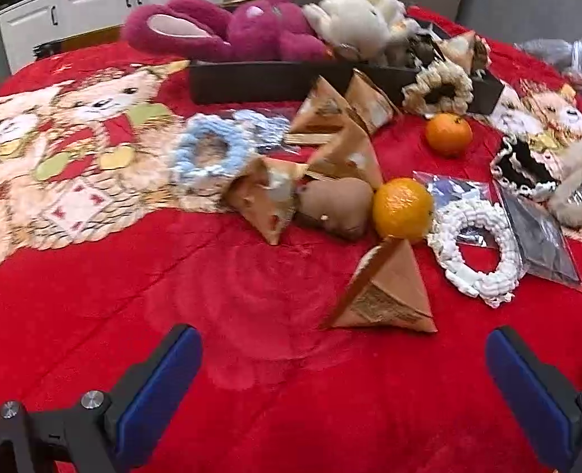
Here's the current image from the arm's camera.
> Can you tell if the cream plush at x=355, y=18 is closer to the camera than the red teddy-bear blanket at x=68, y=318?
no
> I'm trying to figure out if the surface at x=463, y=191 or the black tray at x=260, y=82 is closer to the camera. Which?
the surface at x=463, y=191
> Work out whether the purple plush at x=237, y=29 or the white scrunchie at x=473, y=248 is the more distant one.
the purple plush
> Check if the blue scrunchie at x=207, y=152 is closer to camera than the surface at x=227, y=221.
no
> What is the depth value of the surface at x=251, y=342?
16.0 cm
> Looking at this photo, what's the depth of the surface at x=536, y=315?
16.4 cm
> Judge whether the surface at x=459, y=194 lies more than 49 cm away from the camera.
no
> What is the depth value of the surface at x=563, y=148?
28.4 cm
